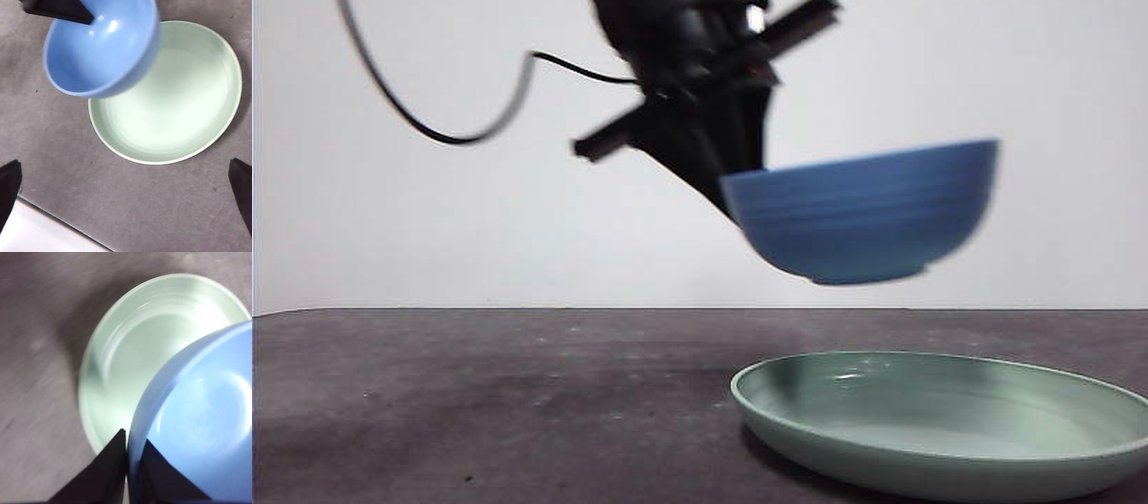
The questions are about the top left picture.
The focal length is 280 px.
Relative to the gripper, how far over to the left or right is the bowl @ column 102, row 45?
Around 2.8 centimetres left.
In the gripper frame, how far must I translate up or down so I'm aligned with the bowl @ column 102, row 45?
Approximately 1.0 centimetres up.
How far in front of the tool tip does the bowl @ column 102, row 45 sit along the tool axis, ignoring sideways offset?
Estimated 24.0 centimetres.
